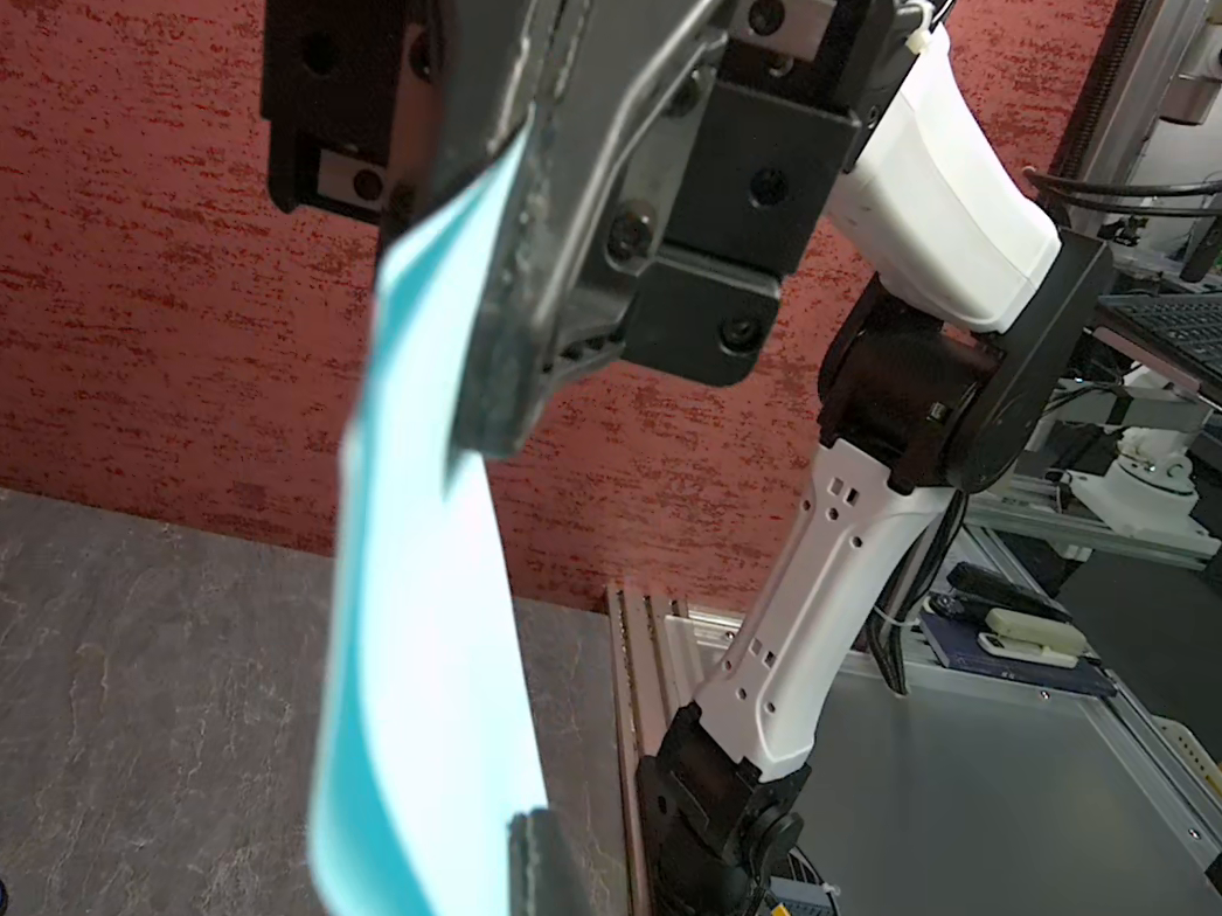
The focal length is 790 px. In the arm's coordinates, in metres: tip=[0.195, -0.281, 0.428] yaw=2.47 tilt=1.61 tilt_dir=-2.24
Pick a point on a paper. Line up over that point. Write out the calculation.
Paper: pixel (411, 895)
Spot straight below the gripper: (509, 851)
Error right in the image ~ -0.012 m
Error up in the image ~ -0.024 m
Image right, in the arm's axes = (cos(yaw), sin(yaw)) = (cos(2.47), sin(2.47)) = (-0.783, 0.622)
Image up, in the arm's axes = (-sin(yaw), cos(yaw)) = (-0.622, -0.783)
Move = error right * image right + error up * image up = -0.012 * (-0.783, 0.622) + (-0.024) * (-0.622, -0.783) = (0.024, 0.011) m
Goal = tip + move = (0.195, -0.281) + (0.024, 0.011) = (0.219, -0.270) m
Length of the move = sqrt(0.024**2 + 0.011**2) = 0.026 m
Lined up before moving (within 0.02 m)? 0.026 >= 0.02, so no
